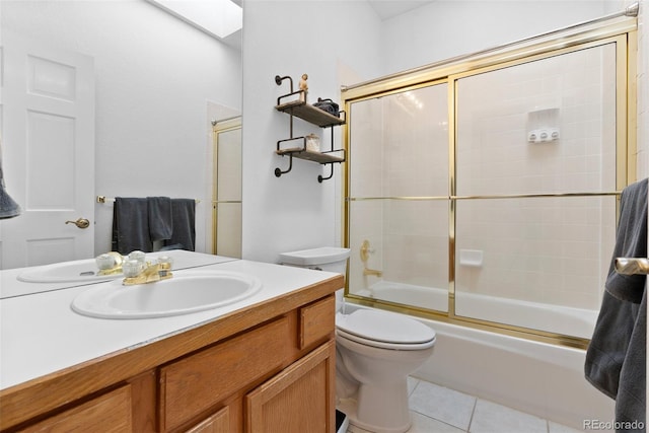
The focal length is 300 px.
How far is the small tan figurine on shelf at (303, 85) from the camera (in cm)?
157.2
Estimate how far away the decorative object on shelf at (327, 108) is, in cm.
174.0
